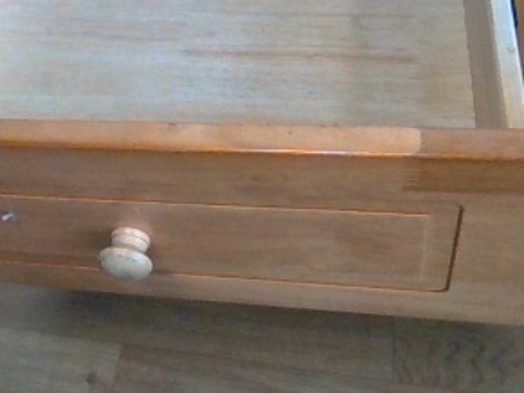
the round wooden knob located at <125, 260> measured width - 0.8 inches.
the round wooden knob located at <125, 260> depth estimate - 12.8 inches.
